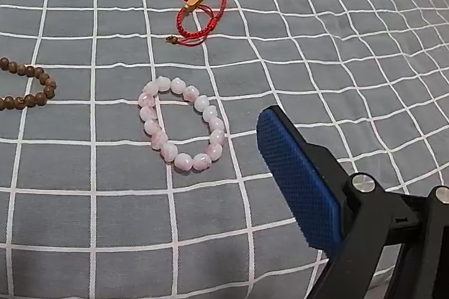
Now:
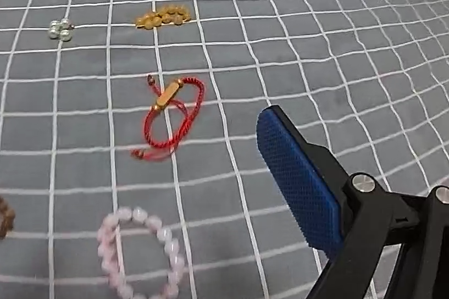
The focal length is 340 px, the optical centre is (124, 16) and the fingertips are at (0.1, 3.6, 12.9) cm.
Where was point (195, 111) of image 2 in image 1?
[219, 14]
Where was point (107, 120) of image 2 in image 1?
[143, 15]
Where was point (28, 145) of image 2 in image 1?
[70, 32]
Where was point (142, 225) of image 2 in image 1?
[179, 96]
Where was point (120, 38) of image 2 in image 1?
out of view
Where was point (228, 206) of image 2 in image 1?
[257, 85]
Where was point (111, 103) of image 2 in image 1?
[145, 4]
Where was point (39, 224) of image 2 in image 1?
[81, 93]
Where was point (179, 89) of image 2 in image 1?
out of view
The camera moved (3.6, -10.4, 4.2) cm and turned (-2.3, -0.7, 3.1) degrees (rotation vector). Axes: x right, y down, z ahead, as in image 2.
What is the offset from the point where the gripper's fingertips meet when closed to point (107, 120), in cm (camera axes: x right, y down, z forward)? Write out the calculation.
Match in image 1: (143, 15)
Lens distortion: small
Without the rotation = (143, 15) rotated by (2.3, 0.7, -3.1) degrees = (147, 0)
Shift in y = 0 - 120 = -120 px
Pixels from centre = 0 - 16 = -16 px
Depth = (focal length * move down - pixels from centre * move ahead) / shift = (340 * (-10.4) - (-16) * 4.2) / (-120) = (-3536 - (-67.2)) / (-120) = -3468.8 / (-120) = 28.9 cm
Right of the camera ≈ -1.4 cm
Down from the camera ≈ 9.1 cm
Offset = (right, down, depth) - fingertips = (-1.4, 9.1, 28.9) - (0.1, 3.6, 12.9) = (-1.5, 5.5, 16.0) cm
Between the fingers? no
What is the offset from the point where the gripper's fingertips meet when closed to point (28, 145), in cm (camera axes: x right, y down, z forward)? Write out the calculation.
Match in image 1: (70, 32)
Lens distortion: too large to triangulate
Depth ≈ 26.1 cm
Right of the camera ≈ -8.0 cm
Down from the camera ≈ 10.7 cm
Offset = (right, down, depth) - fingertips = (-8.0, 10.7, 26.1) - (0.1, 3.6, 12.9) = (-8.1, 7.1, 13.2) cm
Between the fingers? no
